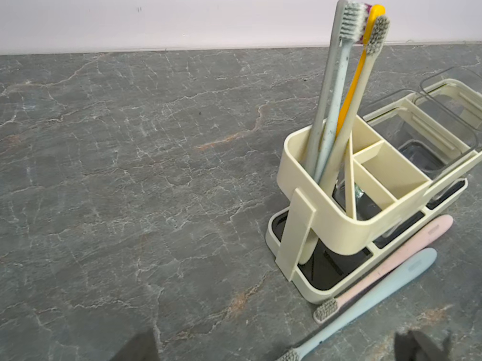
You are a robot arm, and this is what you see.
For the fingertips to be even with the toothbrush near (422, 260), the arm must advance 170 mm.
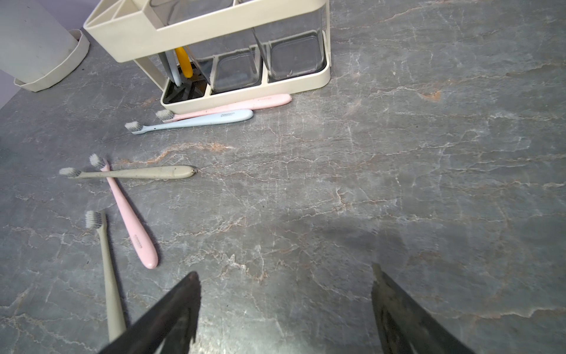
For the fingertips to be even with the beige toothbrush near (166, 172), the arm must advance 143 mm.
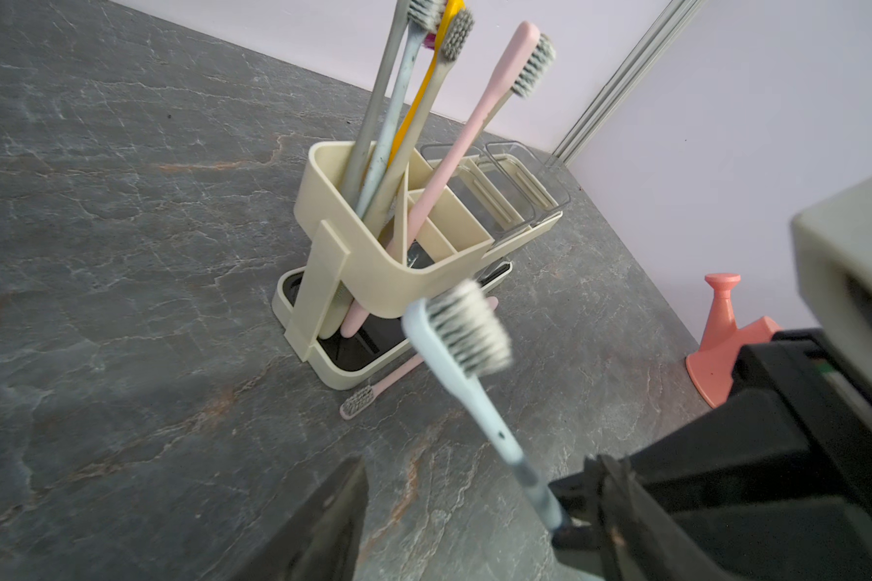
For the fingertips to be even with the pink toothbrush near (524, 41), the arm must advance 79 mm.
